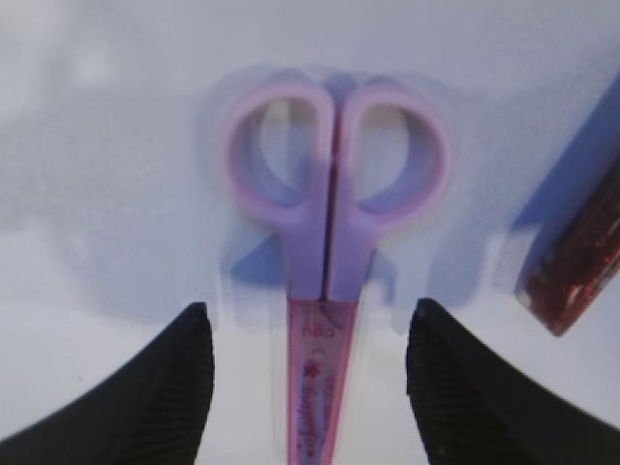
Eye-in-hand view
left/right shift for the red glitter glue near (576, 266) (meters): right by 0.061
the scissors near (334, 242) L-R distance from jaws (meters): right by 0.007
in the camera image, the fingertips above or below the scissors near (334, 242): below
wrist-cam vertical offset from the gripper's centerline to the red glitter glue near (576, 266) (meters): up by 0.017
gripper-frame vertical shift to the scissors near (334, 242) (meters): up by 0.019
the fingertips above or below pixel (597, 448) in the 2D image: above
